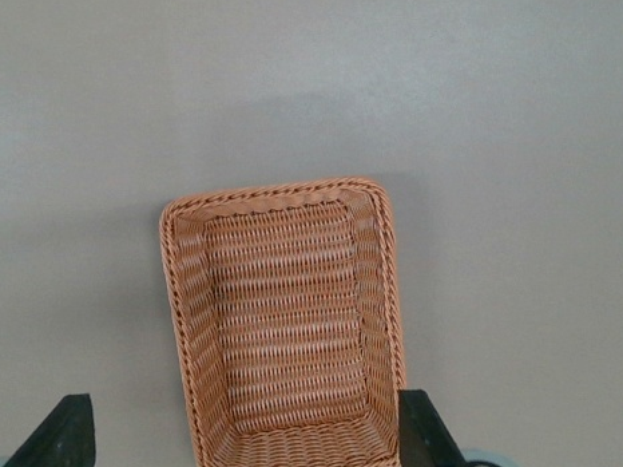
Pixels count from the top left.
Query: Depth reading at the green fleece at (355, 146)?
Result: green fleece not found
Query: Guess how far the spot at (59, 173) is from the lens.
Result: about 0.584 metres
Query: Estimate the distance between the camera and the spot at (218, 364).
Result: about 0.616 metres
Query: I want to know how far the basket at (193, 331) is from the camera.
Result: about 0.572 metres
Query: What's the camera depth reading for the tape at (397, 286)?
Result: not in the image
